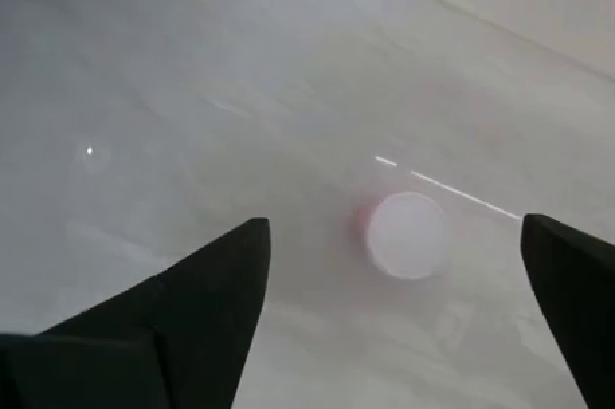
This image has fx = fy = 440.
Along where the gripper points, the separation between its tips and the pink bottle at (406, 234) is 0.024 m.
